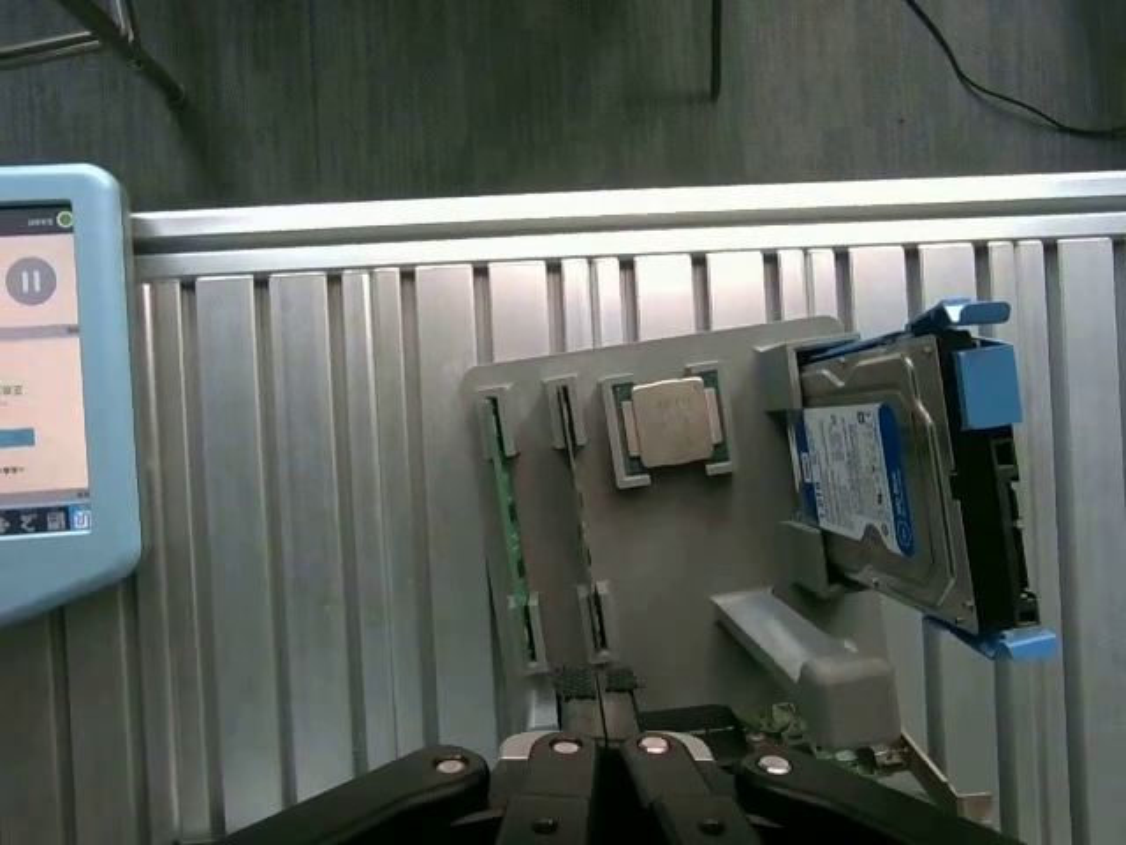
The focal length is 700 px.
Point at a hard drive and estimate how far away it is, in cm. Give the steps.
Location: (905, 467)
Edge pixels: (897, 337), (923, 613)
Apparent span = sqrt((923 - 897)^2 + (613 - 337)^2) = 277 px
Real span: about 10.3 cm
Depth = focal length * real span / apparent span = 700 * 10.3 / 277 = 26.0 cm
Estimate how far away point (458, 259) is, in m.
0.38
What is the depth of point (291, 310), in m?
0.37
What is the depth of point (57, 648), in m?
0.37
